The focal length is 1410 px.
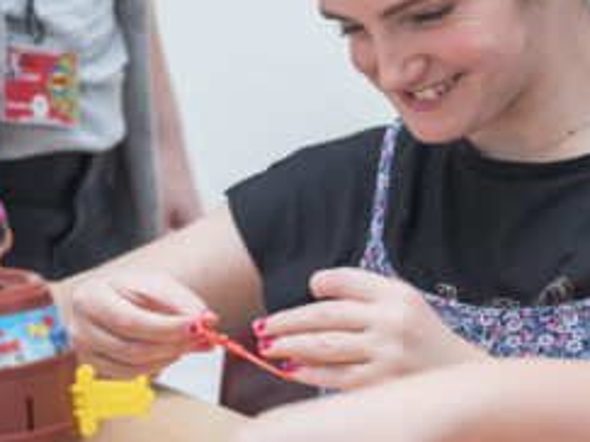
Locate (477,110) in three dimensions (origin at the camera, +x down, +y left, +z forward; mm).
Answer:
(-94, -154, 1185)

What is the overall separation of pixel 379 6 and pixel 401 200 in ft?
0.73

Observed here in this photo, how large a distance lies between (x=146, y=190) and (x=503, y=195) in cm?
50

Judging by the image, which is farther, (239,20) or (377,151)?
(239,20)

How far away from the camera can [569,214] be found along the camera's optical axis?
1215 mm

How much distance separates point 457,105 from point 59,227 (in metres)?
0.52

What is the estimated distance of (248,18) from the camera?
259 centimetres

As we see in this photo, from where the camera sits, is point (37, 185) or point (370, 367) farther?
point (37, 185)

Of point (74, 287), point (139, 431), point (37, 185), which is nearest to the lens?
point (139, 431)

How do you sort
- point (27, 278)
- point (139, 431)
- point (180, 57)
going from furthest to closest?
point (180, 57)
point (139, 431)
point (27, 278)

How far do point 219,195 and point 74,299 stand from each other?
1543 millimetres

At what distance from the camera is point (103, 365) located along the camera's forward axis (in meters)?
1.06

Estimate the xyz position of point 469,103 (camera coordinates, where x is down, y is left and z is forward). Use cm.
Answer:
(-10, -15, 118)

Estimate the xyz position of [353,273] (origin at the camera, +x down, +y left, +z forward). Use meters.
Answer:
(0.03, -0.04, 0.93)

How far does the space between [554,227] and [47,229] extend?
0.57 m

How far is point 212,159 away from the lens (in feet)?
8.53

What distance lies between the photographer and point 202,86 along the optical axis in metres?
2.58

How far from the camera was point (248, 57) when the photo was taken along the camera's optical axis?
2.59 m

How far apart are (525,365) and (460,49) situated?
512 millimetres

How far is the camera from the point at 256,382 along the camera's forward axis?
4.38 ft

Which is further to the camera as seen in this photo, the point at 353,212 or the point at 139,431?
the point at 353,212

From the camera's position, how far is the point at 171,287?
101 cm

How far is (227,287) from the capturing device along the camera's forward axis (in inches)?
52.6
